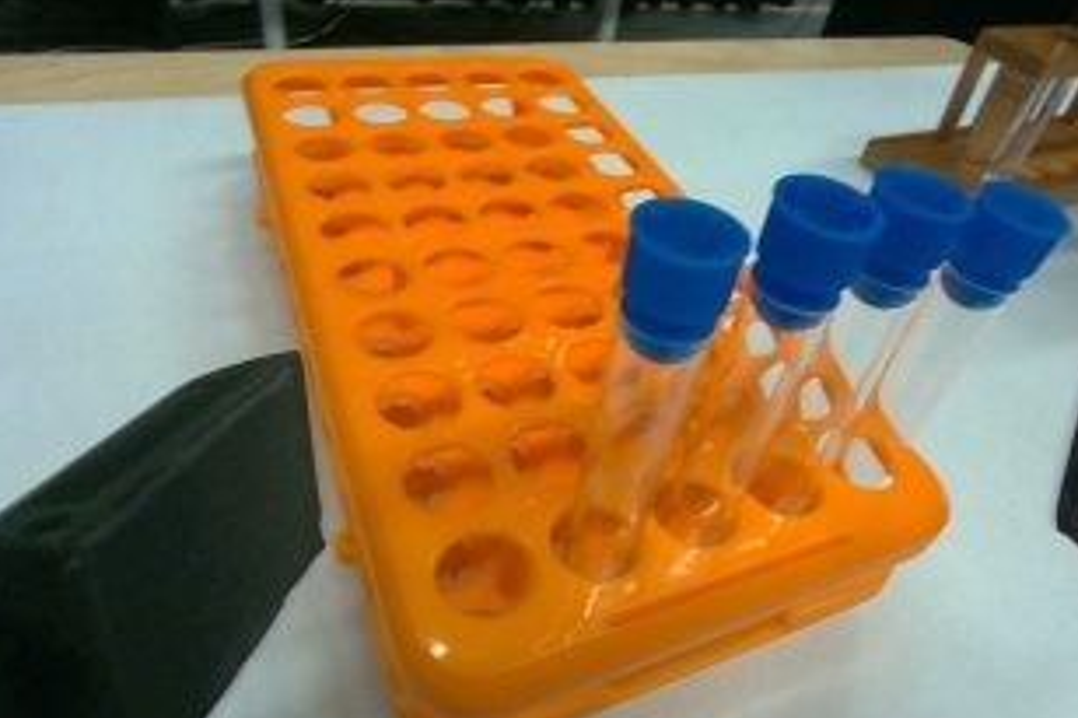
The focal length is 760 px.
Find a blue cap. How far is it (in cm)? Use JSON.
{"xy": [691, 239], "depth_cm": 10.4}
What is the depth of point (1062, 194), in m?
0.404
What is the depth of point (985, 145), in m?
0.359
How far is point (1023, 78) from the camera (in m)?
0.334
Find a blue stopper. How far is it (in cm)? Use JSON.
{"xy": [1016, 232], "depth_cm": 12.8}
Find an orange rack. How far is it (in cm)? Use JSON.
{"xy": [460, 173], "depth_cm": 24.1}
